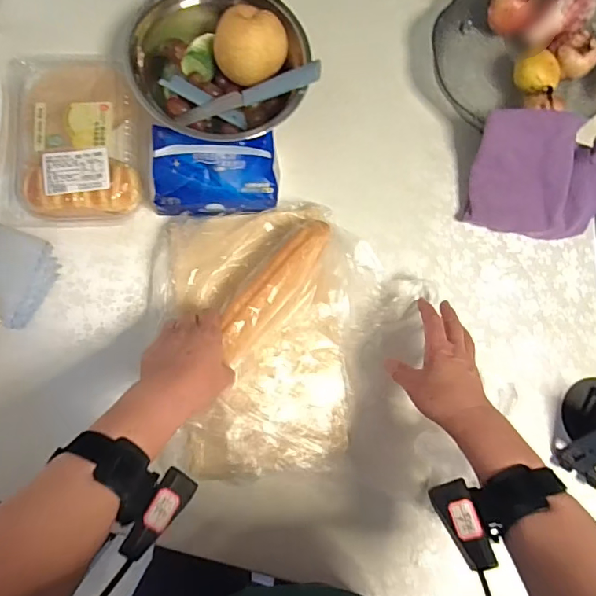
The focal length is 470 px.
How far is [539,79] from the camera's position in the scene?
60.8 cm

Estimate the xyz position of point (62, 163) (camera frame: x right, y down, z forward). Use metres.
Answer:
(-0.261, -0.149, 0.521)

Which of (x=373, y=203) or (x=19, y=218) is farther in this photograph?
(x=373, y=203)

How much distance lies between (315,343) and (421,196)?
25.1 centimetres

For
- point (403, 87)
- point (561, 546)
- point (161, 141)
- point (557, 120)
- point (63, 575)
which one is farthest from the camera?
point (403, 87)

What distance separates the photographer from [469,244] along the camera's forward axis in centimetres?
62.6

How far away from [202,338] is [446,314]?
0.28 m

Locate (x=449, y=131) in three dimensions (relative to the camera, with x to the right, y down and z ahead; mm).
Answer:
(209, -230, 649)

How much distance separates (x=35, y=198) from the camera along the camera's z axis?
523 mm

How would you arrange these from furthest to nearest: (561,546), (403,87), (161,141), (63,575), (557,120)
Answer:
(403,87) → (557,120) → (161,141) → (561,546) → (63,575)

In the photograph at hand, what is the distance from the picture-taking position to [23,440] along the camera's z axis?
0.52m

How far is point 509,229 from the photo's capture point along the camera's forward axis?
2.008 ft

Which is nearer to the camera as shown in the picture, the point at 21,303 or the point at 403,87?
the point at 21,303

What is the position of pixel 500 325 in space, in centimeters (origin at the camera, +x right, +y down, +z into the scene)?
(26.2, 3.6, 60.9)

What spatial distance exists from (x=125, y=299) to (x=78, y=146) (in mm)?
181

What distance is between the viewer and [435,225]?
62.2 centimetres

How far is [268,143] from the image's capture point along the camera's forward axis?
540 mm

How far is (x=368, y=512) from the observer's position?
1.838 feet

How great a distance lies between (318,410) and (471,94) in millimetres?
476

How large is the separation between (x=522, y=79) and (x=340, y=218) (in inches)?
11.72

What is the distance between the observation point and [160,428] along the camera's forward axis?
380 millimetres

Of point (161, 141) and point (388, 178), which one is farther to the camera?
point (388, 178)

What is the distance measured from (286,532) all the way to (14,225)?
487mm
